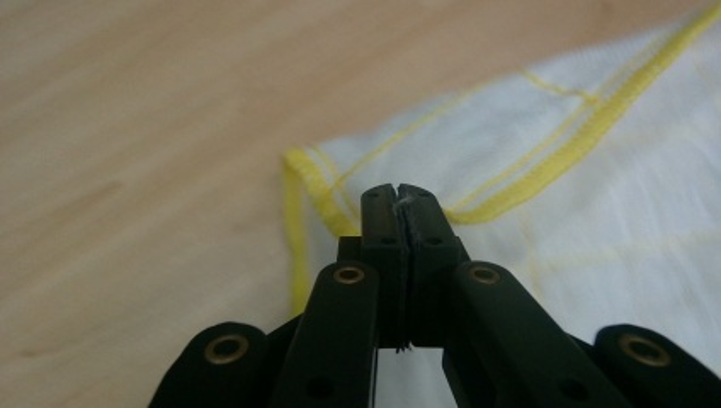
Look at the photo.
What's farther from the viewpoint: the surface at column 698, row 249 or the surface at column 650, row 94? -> The surface at column 650, row 94
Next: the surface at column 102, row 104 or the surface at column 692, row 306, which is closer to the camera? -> The surface at column 692, row 306
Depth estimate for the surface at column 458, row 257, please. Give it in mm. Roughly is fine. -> 79 millimetres
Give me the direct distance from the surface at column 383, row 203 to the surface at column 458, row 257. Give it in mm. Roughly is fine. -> 28 millimetres
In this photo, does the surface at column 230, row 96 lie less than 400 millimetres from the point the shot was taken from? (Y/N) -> Y
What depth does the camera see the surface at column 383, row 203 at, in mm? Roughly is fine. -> 100 millimetres
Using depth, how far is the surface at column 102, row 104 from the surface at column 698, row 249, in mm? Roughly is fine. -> 274 millimetres
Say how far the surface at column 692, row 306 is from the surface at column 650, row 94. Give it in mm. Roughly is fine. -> 94 millimetres
